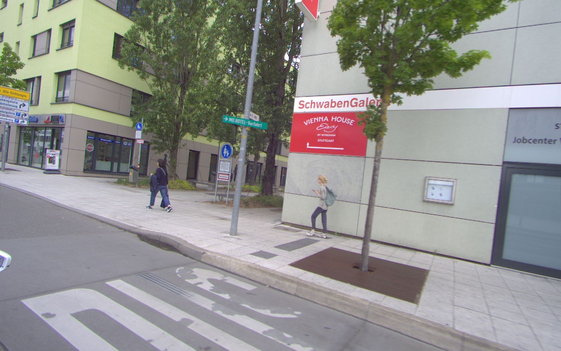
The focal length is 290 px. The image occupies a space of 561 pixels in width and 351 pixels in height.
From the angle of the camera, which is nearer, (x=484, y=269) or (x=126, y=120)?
(x=484, y=269)

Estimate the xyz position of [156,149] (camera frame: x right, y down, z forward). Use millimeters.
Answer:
(-8050, -2072, 18508)

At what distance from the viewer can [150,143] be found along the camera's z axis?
1775 centimetres

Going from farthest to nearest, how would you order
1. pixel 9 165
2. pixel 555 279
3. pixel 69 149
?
pixel 9 165, pixel 69 149, pixel 555 279

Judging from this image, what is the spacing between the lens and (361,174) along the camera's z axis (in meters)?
7.91

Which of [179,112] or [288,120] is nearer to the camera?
[288,120]

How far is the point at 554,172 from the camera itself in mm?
5896

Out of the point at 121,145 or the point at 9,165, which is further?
the point at 9,165

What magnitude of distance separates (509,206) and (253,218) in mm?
7027

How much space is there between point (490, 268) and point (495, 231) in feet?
2.57

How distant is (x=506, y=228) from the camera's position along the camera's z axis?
627 centimetres

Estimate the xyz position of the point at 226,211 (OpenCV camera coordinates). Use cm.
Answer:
(-203, 102, 1064)

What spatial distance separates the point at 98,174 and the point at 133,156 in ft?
8.72

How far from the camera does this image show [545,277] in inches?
231

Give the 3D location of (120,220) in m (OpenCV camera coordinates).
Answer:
(-4.20, 0.93, 7.53)

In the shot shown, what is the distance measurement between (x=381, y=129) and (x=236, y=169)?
26186mm

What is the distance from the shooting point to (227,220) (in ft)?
30.6

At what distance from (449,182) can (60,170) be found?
2017cm

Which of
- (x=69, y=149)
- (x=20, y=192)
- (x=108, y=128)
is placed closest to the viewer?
(x=20, y=192)

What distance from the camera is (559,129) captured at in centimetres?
590

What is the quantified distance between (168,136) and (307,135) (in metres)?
12.3

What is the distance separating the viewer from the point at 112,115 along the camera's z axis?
1897cm

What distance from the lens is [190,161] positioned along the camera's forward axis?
2918 centimetres
